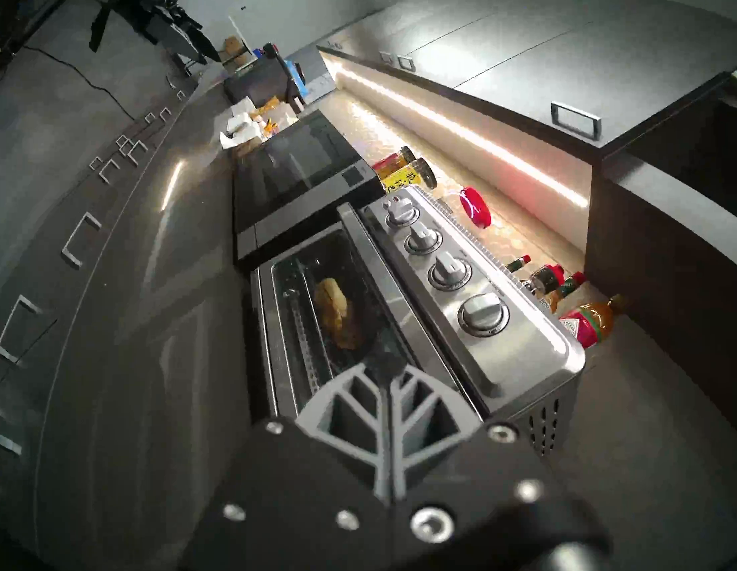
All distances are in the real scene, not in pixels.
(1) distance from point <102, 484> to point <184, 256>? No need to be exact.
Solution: ~13 inches.
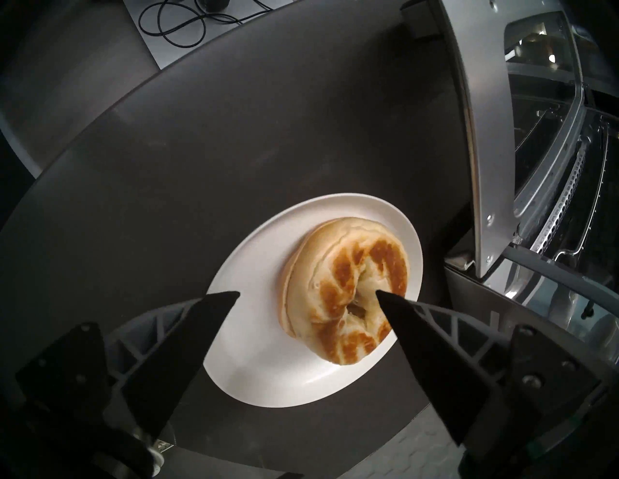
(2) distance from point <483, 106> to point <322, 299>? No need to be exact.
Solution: ~5 inches.
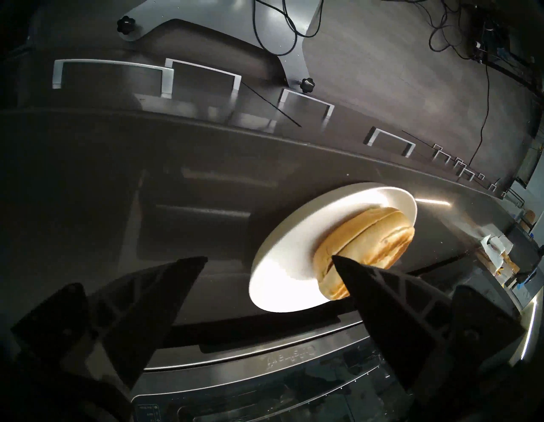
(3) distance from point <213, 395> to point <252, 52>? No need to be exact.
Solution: ~38 inches.
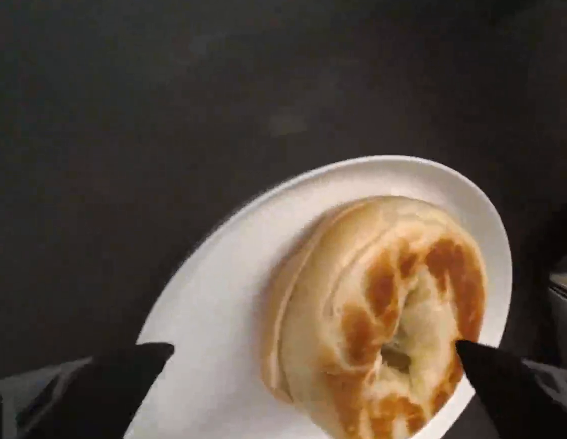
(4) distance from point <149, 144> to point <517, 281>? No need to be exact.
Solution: ~8 inches.
